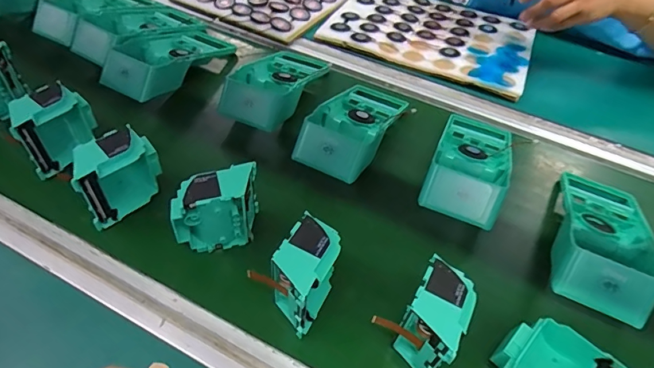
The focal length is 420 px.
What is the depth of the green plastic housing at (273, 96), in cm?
56.0
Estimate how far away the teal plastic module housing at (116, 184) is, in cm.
41.2
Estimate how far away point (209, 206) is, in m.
0.377
